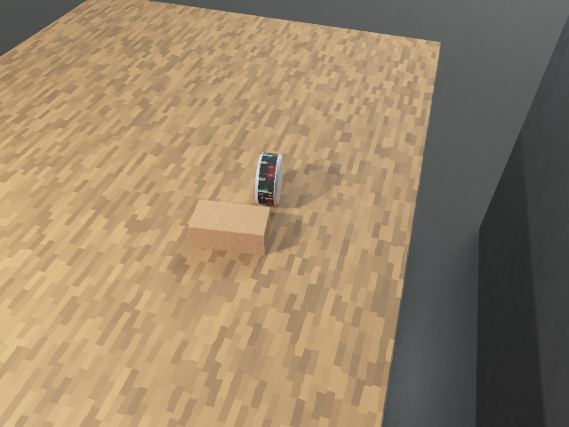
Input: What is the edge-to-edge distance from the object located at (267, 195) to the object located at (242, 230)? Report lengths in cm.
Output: Around 2.5 centimetres
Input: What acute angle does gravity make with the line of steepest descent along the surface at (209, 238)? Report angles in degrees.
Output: Around 0 degrees
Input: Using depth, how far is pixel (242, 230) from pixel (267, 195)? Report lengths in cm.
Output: Around 8.5 centimetres
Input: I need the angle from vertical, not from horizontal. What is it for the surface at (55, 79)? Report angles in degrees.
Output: Around 90 degrees
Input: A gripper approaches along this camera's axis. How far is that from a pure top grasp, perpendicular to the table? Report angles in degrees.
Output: Around 46 degrees
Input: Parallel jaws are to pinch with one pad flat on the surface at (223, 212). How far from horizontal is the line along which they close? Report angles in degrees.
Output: Around 90 degrees
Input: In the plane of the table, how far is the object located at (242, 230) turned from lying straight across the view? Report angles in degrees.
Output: Around 8 degrees
